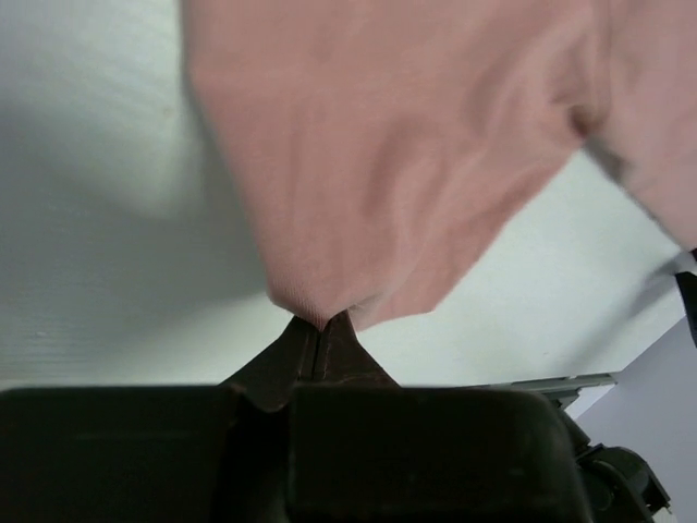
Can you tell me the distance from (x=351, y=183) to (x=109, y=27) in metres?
0.086

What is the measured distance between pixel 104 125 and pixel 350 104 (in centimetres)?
7.3

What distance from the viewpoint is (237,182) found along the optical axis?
0.132 m

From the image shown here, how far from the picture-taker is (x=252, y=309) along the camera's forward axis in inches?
7.01

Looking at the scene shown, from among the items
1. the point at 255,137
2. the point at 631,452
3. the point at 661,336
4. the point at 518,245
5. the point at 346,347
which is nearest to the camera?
the point at 346,347

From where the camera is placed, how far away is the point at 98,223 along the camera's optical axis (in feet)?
0.401

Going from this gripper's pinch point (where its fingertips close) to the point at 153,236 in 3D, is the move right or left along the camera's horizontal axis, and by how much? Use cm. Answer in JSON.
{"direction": "left", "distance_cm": 5.3}

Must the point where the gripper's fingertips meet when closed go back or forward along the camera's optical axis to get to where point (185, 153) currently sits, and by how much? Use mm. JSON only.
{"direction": "back", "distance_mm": 29}

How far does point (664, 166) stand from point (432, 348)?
0.600 feet

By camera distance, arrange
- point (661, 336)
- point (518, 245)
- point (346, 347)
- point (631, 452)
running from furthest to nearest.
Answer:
point (661, 336)
point (631, 452)
point (518, 245)
point (346, 347)

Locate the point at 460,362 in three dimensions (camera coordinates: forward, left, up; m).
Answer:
(0.332, -0.093, -0.075)

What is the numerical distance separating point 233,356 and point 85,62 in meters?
0.131

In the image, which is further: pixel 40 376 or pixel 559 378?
pixel 559 378

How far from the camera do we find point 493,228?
0.693 feet

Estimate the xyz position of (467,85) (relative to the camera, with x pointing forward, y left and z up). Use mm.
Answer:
(157, -47, 66)

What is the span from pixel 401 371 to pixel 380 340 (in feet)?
0.178

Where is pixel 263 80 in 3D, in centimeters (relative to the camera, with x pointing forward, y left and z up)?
(11.8, 2.1, 5.1)

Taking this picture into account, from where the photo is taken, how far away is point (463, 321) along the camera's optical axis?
28.3 centimetres

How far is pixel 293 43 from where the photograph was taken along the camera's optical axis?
0.381 feet

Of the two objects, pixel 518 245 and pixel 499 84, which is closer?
pixel 499 84

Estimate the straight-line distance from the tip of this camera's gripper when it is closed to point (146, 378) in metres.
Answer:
0.085

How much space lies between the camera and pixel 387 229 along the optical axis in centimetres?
17.0

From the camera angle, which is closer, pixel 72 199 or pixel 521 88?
pixel 72 199

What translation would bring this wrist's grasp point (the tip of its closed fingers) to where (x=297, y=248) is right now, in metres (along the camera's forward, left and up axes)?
(0.002, 0.010, 0.023)

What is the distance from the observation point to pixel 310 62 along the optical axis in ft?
0.404

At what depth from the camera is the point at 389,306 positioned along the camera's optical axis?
0.702 feet

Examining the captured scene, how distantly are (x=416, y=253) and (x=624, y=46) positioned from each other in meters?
0.122
